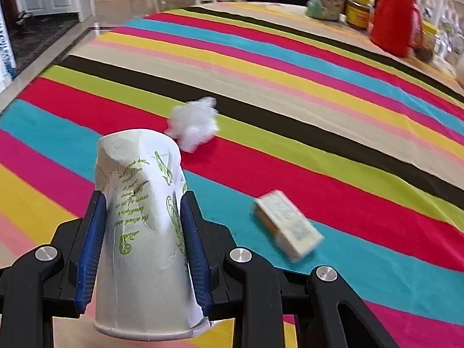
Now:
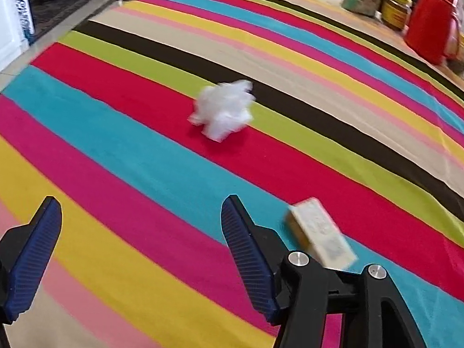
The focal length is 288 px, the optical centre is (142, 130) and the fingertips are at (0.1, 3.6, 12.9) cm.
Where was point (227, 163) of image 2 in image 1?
[199, 170]
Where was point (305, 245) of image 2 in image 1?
[273, 230]
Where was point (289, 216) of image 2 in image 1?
[256, 207]
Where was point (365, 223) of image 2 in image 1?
[329, 207]
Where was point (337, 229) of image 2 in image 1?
[301, 215]
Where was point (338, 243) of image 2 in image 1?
[303, 226]
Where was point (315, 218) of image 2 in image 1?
[279, 207]
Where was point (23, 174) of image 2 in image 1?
[23, 193]
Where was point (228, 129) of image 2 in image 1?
[197, 141]
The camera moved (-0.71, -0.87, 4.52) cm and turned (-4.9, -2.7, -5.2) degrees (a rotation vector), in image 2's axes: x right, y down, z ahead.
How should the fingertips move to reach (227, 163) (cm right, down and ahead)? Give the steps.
In image 1: (199, 170)
Lens distortion: too large to triangulate
Depth by eye: about 25.4 cm
Right of the camera: about 7.8 cm
Down from the camera: about 3.0 cm
From the fingertips = (right, down, depth) - fingertips = (7.8, 3.0, 25.4) - (0.1, 3.6, 12.9) = (7.7, -0.6, 12.5) cm
Would closing now pinch that exact spot? no
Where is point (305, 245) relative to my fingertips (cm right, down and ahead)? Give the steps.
In image 1: (273, 230)
Lens distortion: too large to triangulate
Depth by eye: about 18.1 cm
Right of the camera: about 12.5 cm
Down from the camera: about 8.8 cm
From the fingertips = (right, down, depth) - fingertips = (12.5, 8.8, 18.1) - (0.1, 3.6, 12.9) = (12.4, 5.2, 5.2) cm
Would closing now pinch that exact spot? no
